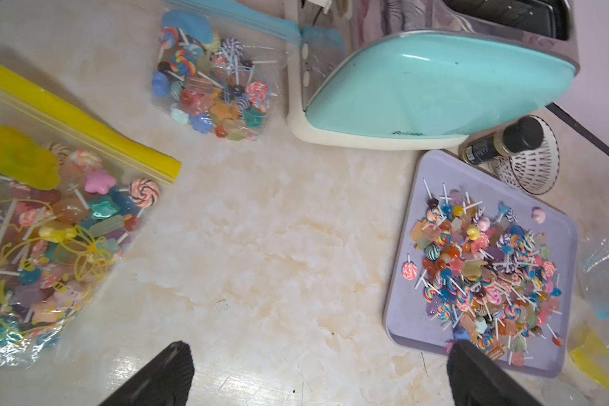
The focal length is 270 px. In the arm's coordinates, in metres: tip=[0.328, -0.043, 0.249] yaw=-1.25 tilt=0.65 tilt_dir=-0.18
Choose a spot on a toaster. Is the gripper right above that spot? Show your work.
Toaster: pixel (430, 84)
Going straight down, the gripper lands at: (246, 272)
Gap right in the picture ≈ 0.130 m
Gap up in the picture ≈ 0.156 m
Picture right, in the arm's axes = (cos(yaw), sin(yaw)) = (cos(-1.25), sin(-1.25)) = (0.315, -0.949)
Picture up, in the arm's axes = (-sin(yaw), cos(yaw)) = (0.949, 0.315)
Move = gap right · picture right + gap up · picture up = 0.130 · (0.315, -0.949) + 0.156 · (0.949, 0.315) = (0.189, -0.074) m
New position = tip + move = (0.328, -0.043) + (0.189, -0.074) = (0.517, -0.117) m
Length of the move = √(0.189² + (-0.074)²) = 0.203 m
Lined up (within 0.02 m)? 0.203 ≥ 0.02, so no
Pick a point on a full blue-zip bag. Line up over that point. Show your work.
Full blue-zip bag: pixel (215, 84)
Going straight down, the gripper lands at: (246, 272)
Gap right in the picture ≈ -0.039 m
Gap up in the picture ≈ 0.197 m
Picture right, in the arm's axes = (cos(yaw), sin(yaw)) = (cos(-1.25), sin(-1.25)) = (0.315, -0.949)
Picture up, in the arm's axes = (-sin(yaw), cos(yaw)) = (0.949, 0.315)
Move = gap right · picture right + gap up · picture up = -0.039 · (0.315, -0.949) + 0.197 · (0.949, 0.315) = (0.175, 0.099) m
New position = tip + move = (0.328, -0.043) + (0.175, 0.099) = (0.503, 0.056) m
Length of the move = √(0.175² + 0.099²) = 0.201 m
Lined up to begin with (within 0.02 m)? 0.201 ≥ 0.02, so no
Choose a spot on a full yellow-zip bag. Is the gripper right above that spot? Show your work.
Full yellow-zip bag: pixel (29, 240)
Going straight down, the gripper lands at: (246, 272)
Gap right in the picture ≈ -0.177 m
Gap up in the picture ≈ 0.037 m
Picture right, in the arm's axes = (cos(yaw), sin(yaw)) = (cos(-1.25), sin(-1.25)) = (0.315, -0.949)
Picture up, in the arm's axes = (-sin(yaw), cos(yaw)) = (0.949, 0.315)
Move = gap right · picture right + gap up · picture up = -0.177 · (0.315, -0.949) + 0.037 · (0.949, 0.315) = (-0.021, 0.180) m
New position = tip + move = (0.328, -0.043) + (-0.021, 0.180) = (0.307, 0.137) m
Length of the move = √((-0.021)² + 0.180²) = 0.181 m
Lined up (within 0.02 m)? 0.181 ≥ 0.02, so no
